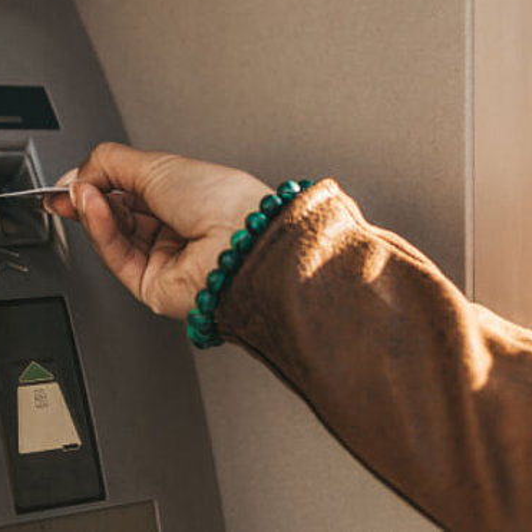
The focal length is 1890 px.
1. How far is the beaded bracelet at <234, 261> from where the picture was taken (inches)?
27.9 inches.
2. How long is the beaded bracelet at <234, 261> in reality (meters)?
0.070 meters.
